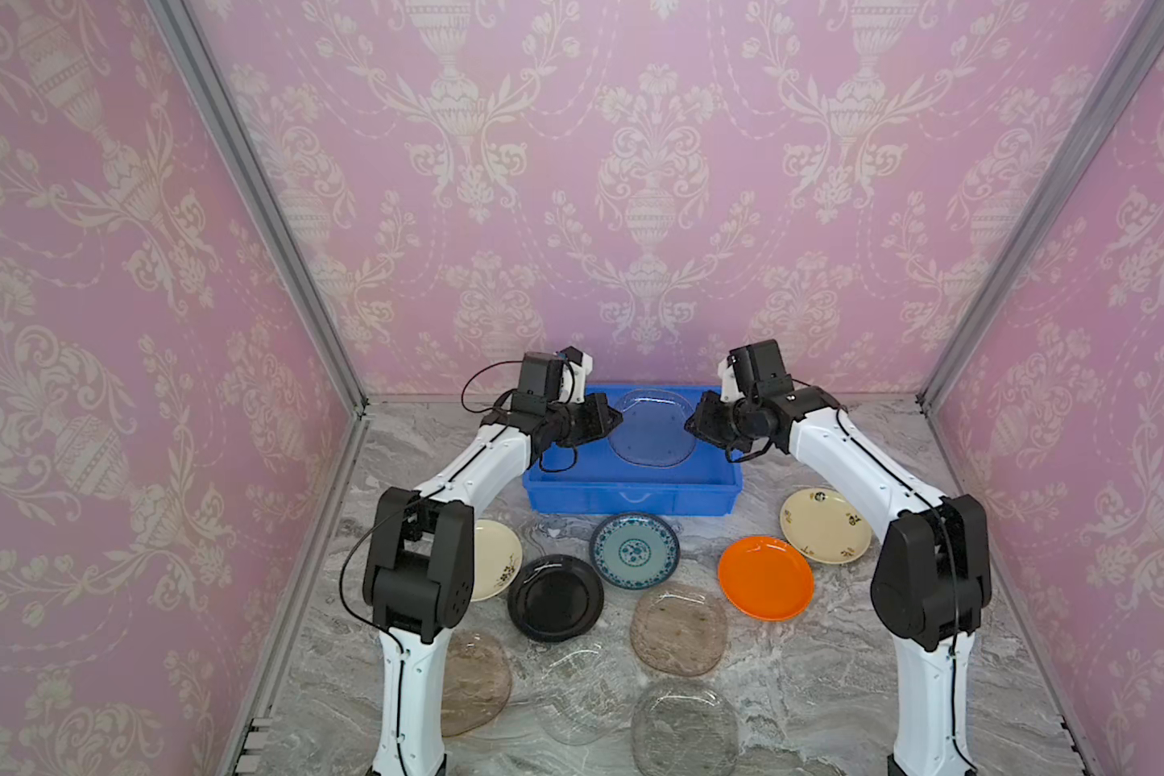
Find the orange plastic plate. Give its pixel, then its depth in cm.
(765, 578), 96.1 cm
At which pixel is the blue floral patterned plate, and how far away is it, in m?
(638, 551), 1.006 m
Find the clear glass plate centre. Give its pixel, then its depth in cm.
(584, 695), 86.2 cm
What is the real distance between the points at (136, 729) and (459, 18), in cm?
95.6
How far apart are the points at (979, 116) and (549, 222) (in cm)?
64.1
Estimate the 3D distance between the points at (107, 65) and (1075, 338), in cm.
129.7
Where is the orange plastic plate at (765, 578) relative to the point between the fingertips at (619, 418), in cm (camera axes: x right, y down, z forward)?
23.4, 25.8, -3.0
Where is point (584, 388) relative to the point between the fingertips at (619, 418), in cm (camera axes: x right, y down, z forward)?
-5.5, -4.2, -7.9
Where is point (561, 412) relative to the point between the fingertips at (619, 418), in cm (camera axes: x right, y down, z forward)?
-8.7, 0.0, -12.6
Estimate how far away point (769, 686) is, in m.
0.868
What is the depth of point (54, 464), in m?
0.606
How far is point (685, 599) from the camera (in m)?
0.946
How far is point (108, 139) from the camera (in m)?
0.663
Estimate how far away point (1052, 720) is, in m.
0.837
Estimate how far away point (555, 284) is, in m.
1.064
